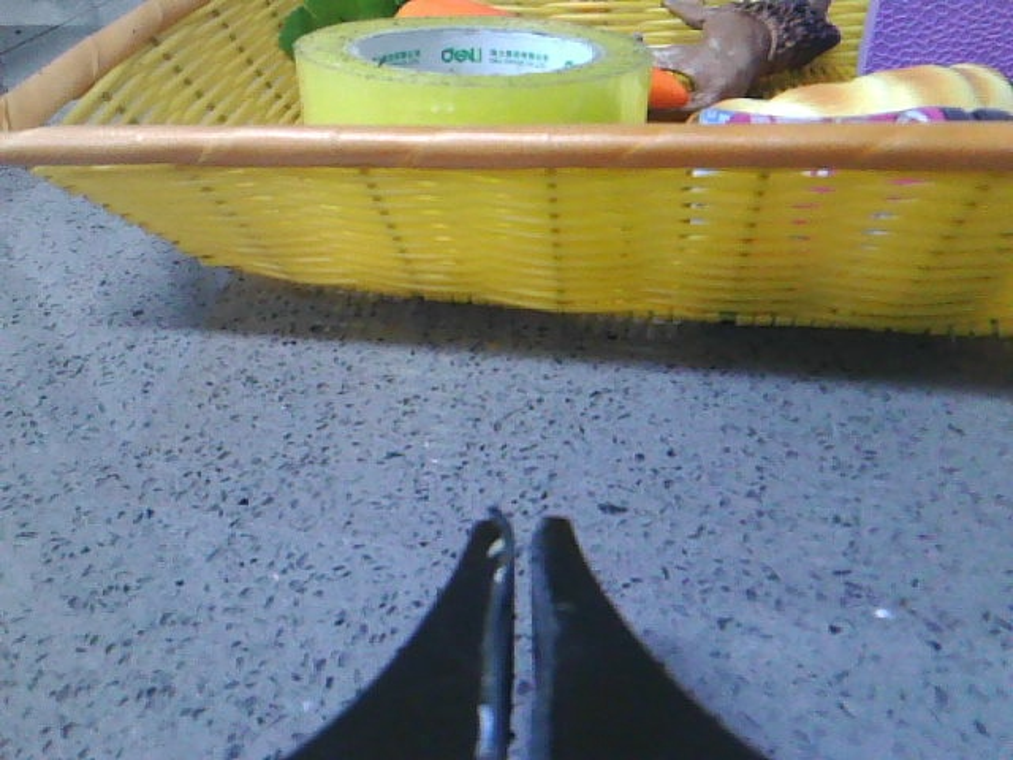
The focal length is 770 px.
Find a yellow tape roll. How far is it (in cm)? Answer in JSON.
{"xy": [543, 78], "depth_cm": 21.1}
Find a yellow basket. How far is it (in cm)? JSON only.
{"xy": [842, 225], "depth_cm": 17.2}
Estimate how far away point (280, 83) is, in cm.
33.8
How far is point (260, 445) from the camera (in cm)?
19.6
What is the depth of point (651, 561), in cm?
16.4
